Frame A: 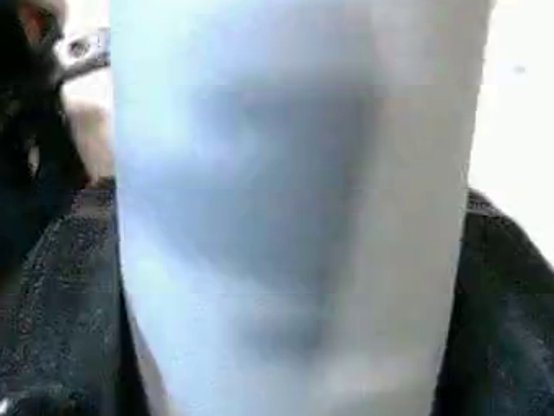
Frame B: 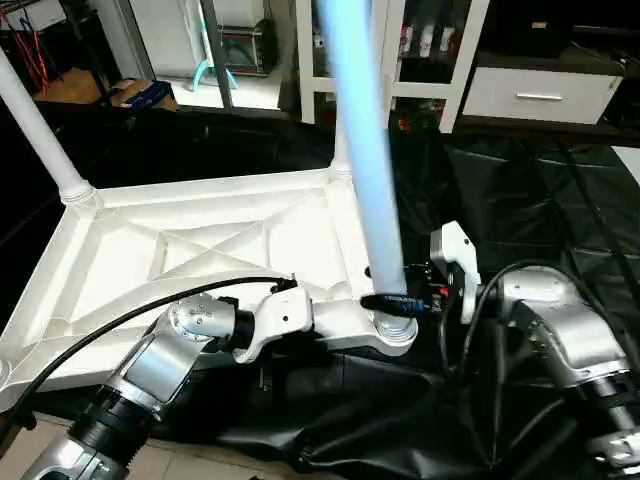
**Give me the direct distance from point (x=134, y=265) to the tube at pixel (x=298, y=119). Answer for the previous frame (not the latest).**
2.6 cm

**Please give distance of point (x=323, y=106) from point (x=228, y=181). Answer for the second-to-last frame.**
1.1 cm

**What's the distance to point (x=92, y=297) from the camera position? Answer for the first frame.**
7.0 cm

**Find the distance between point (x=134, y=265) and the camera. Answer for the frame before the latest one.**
7.0 cm

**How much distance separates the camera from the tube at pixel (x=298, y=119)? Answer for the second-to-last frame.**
5.7 cm

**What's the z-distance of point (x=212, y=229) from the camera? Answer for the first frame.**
6.3 cm

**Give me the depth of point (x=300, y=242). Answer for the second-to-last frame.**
6.2 cm

